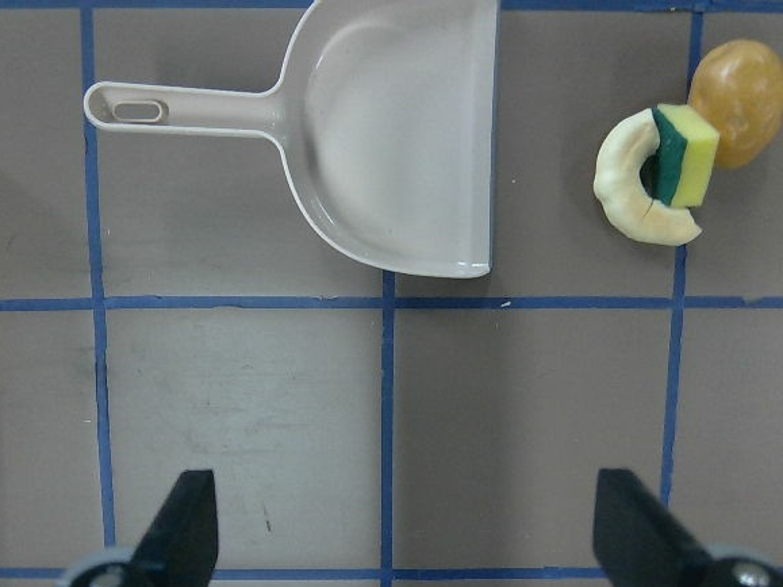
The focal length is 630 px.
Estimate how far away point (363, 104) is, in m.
0.496
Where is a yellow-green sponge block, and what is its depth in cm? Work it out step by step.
Position in the image: (689, 138)
Edge pixels: (684, 206), (686, 105)
Span in pixels = sqrt((686 - 684)^2 + (206 - 105)^2) = 101 px
Actual span ≈ 7.6 cm
Distance = focal length * actual span / span in pixels = 630 * 7.6 / 101 = 47.4 cm
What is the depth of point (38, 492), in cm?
53.8
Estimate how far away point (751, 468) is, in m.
0.538
